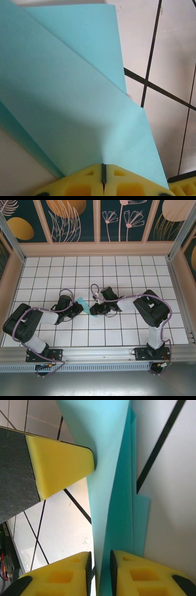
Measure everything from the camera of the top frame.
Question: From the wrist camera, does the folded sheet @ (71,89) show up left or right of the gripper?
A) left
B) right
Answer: A

